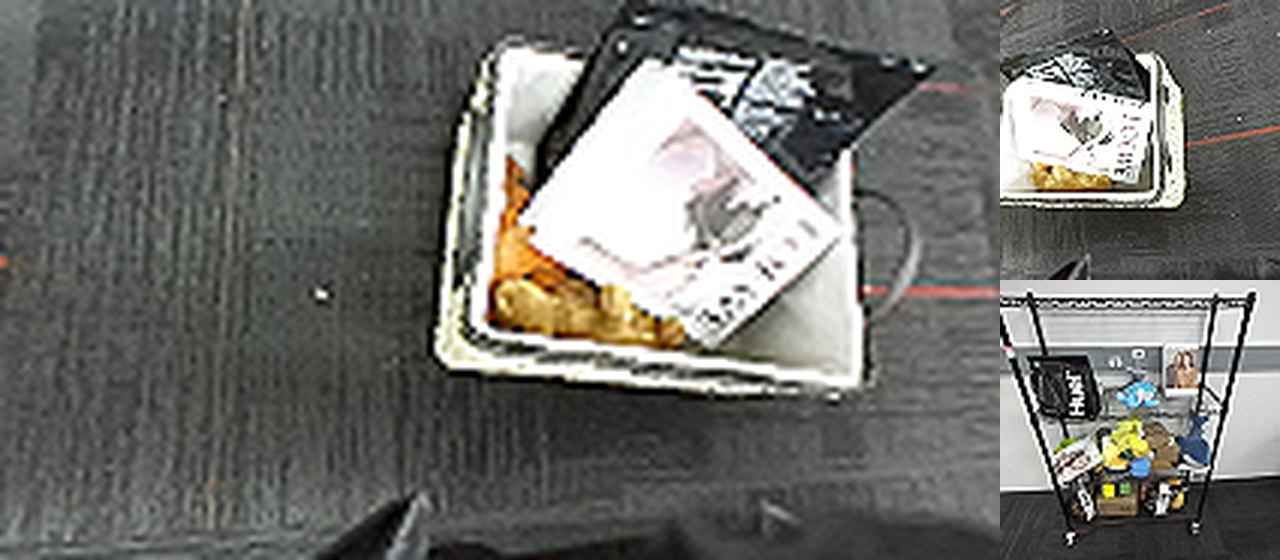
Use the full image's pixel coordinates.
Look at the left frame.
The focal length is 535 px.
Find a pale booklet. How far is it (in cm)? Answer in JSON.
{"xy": [676, 223], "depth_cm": 47.8}
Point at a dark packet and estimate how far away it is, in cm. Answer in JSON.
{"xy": [747, 80], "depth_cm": 44.7}
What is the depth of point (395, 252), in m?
0.585
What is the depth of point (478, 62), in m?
0.649
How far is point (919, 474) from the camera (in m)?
0.703
